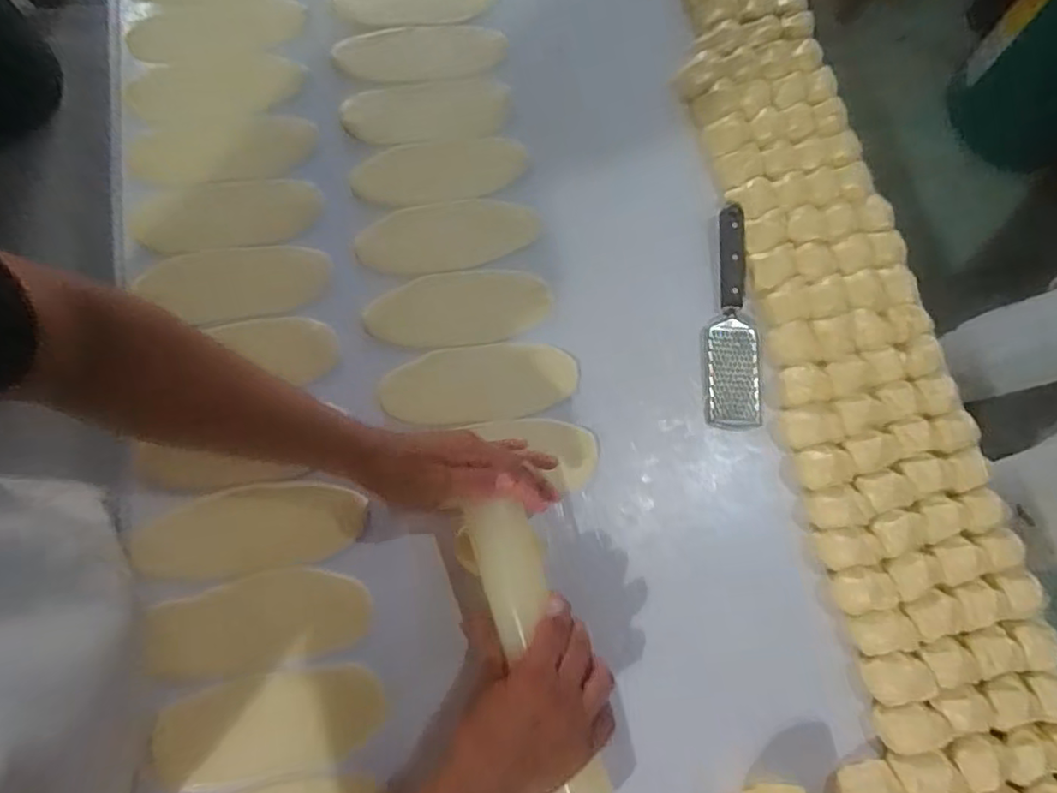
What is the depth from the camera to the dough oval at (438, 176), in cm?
66.3
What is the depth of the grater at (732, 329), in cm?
62.4
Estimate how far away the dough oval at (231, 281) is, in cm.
60.5
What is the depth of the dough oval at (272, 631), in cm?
51.8
